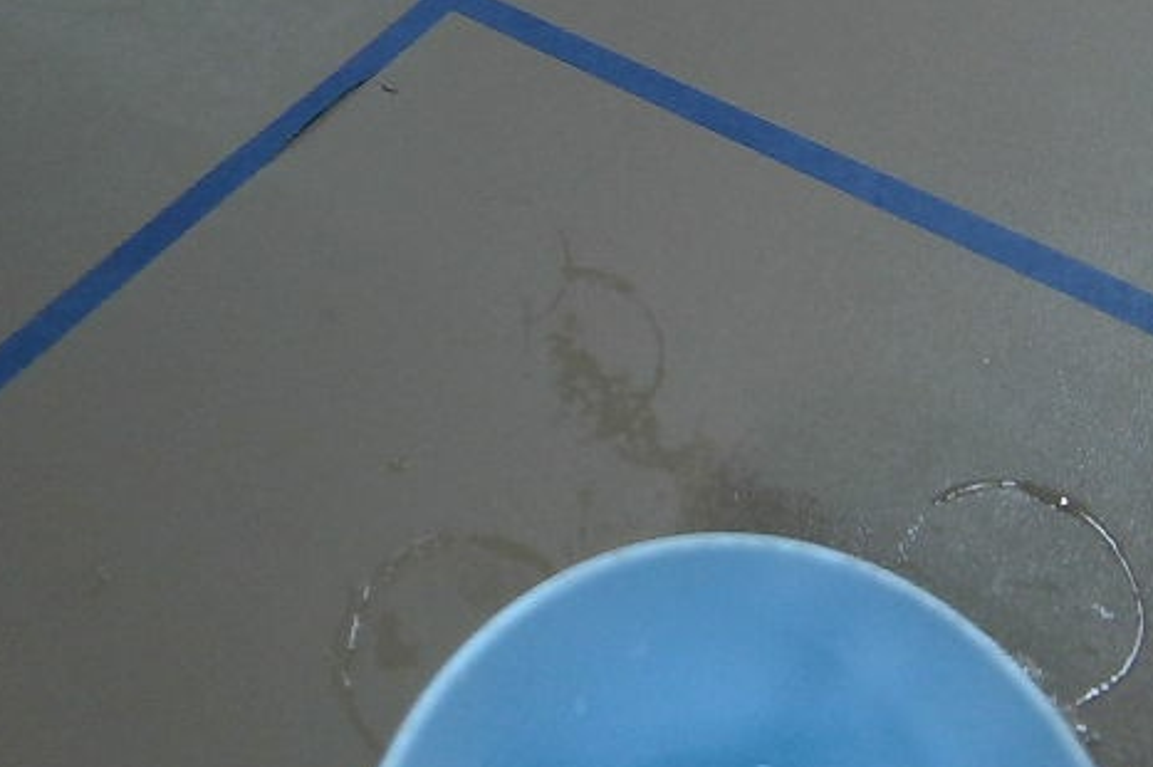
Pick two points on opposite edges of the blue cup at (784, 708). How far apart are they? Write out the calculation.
Physical span: about 6.9 cm
Edges: (414, 708), (1052, 708)
Span in pixels = 1052 - 414 = 638 px
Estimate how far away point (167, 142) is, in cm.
28.7
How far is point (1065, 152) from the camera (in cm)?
27.0
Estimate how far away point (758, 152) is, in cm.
27.5
